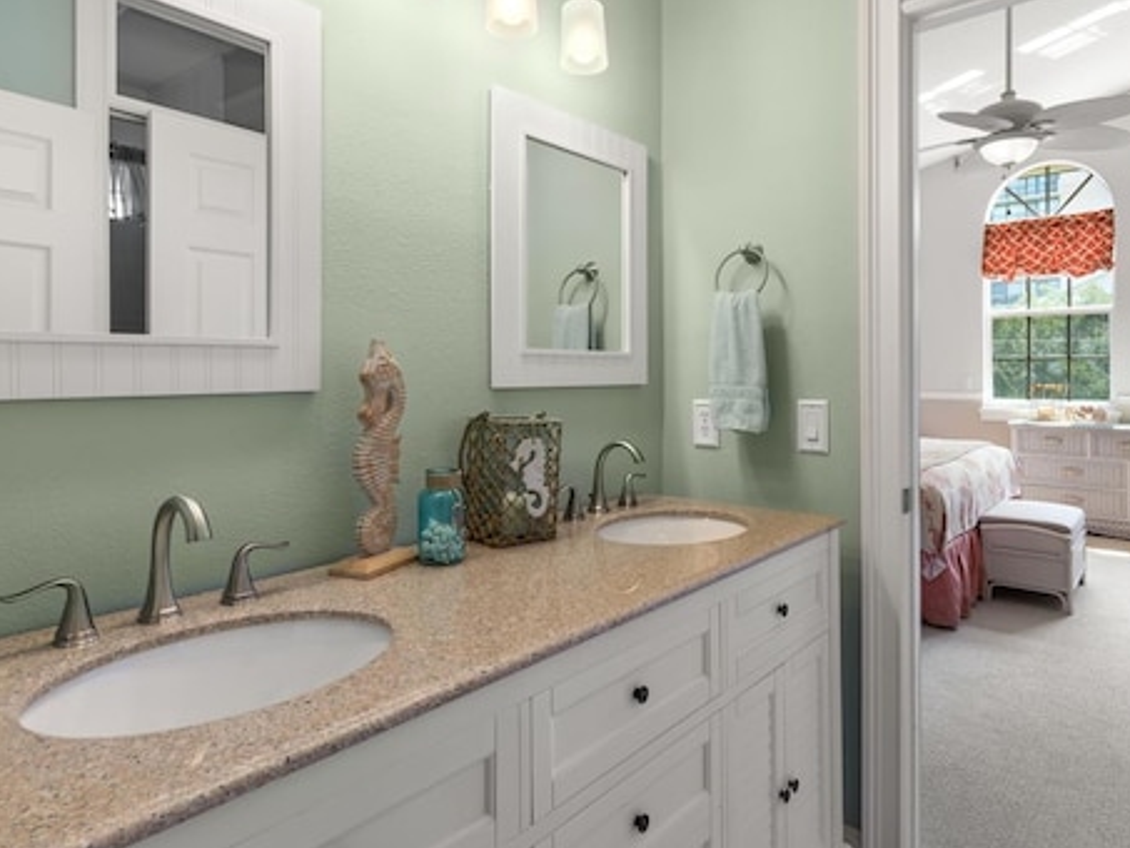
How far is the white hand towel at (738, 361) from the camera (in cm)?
194.7
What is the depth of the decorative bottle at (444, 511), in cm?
138.8
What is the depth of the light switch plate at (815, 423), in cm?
192.4
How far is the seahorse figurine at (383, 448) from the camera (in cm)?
136.0
